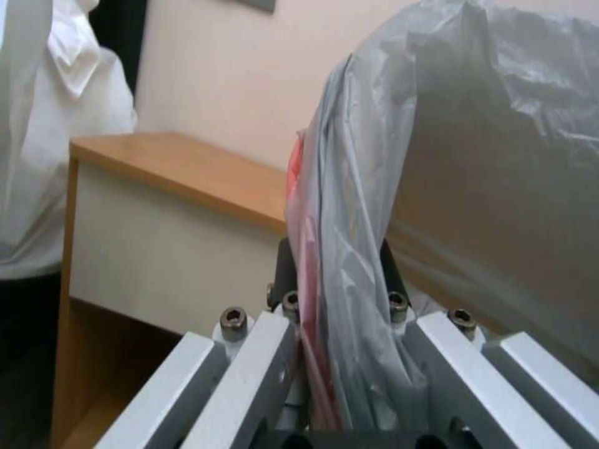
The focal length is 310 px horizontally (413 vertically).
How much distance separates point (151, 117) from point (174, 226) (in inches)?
16.71

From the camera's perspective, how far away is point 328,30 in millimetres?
640

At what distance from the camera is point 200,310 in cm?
39.3

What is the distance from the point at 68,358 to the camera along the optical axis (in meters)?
0.439

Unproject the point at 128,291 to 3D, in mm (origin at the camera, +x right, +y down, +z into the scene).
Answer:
(-224, 64, 399)

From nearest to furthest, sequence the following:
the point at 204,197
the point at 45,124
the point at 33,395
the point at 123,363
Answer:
the point at 204,197 < the point at 45,124 < the point at 33,395 < the point at 123,363

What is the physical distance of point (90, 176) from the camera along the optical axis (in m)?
0.365

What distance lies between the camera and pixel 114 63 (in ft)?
1.943

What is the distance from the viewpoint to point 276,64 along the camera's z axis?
2.165 ft

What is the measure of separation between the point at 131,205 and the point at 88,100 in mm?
247

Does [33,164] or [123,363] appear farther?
[123,363]

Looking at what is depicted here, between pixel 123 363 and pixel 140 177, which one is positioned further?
pixel 123 363

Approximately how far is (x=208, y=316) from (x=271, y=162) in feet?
1.216

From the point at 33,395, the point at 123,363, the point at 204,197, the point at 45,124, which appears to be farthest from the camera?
the point at 123,363

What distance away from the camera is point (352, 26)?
0.635 metres

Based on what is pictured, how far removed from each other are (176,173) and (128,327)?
0.365m

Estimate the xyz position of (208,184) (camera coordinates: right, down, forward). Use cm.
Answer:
(-11.4, -3.9, 38.4)

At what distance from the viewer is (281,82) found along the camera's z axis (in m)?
0.667

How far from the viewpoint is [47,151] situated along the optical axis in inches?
16.53

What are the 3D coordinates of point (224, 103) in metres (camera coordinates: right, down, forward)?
(-0.166, -0.205, 0.683)

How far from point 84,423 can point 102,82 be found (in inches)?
17.87

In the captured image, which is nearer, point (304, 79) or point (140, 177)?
point (140, 177)

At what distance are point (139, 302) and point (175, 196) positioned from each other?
0.421ft
